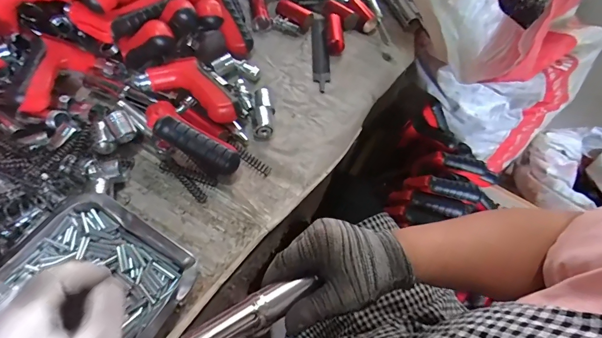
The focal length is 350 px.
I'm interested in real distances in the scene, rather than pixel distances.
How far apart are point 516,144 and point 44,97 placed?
0.887 metres

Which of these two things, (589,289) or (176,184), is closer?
(589,289)

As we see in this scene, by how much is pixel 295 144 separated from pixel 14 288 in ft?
1.103

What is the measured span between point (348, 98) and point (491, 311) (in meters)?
0.342

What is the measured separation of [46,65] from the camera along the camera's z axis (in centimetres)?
45.3

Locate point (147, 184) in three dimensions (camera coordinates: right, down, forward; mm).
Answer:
(-191, 19, 439)

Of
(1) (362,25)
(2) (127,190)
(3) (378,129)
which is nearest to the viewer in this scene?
(2) (127,190)

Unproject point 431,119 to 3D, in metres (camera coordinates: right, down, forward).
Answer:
(0.285, -0.107, 0.770)

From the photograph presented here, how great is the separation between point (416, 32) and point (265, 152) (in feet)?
1.219

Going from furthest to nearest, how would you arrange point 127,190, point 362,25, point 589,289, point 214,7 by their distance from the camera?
1. point 362,25
2. point 214,7
3. point 127,190
4. point 589,289

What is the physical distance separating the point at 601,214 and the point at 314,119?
1.094 ft

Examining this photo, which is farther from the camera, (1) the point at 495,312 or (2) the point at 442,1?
(2) the point at 442,1

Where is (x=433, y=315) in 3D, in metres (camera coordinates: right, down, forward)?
(0.184, 0.204, 0.490)

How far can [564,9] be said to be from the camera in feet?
2.016

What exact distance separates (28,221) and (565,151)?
1.133 meters

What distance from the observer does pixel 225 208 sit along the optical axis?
426mm

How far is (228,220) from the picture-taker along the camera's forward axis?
41.8 cm

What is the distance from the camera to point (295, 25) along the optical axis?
0.591 m

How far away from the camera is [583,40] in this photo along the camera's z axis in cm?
61.4

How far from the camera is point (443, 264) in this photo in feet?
1.101

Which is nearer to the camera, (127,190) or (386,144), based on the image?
(127,190)

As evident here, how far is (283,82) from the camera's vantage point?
542mm

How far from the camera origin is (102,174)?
42.3 centimetres
